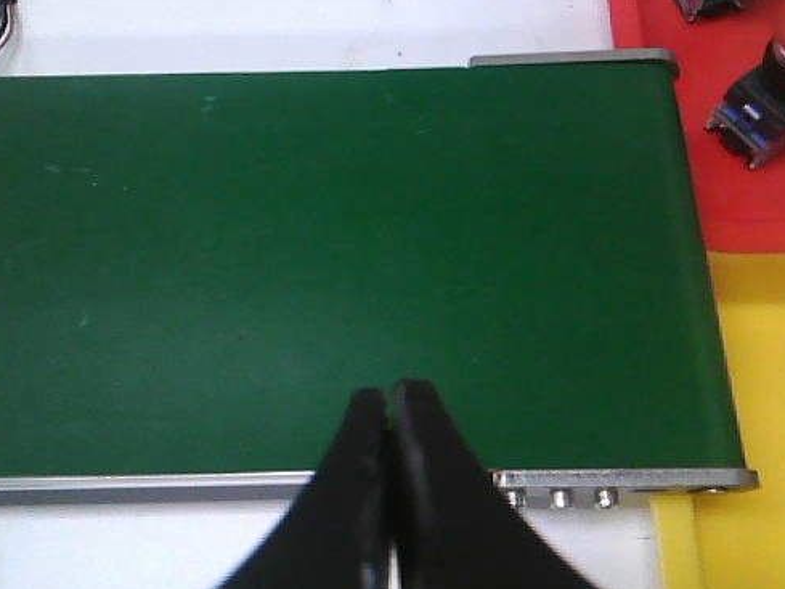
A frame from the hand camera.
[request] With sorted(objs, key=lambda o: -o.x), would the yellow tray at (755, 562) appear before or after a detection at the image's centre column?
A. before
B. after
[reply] A.
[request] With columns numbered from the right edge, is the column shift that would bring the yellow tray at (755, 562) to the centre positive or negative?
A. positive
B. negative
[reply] A.
